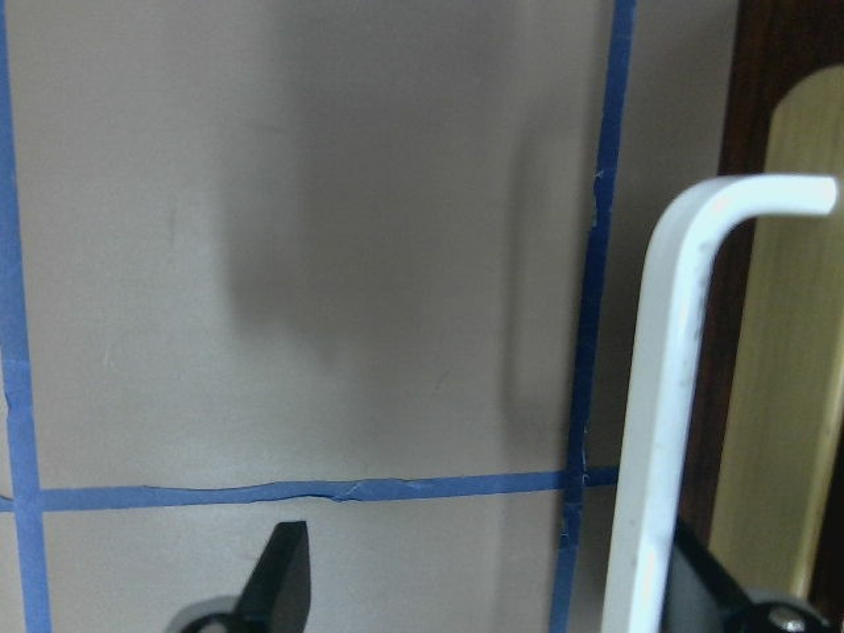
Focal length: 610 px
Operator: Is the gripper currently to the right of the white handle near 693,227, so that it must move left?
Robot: No.
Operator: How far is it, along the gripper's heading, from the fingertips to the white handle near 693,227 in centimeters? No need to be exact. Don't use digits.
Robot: One centimetre.
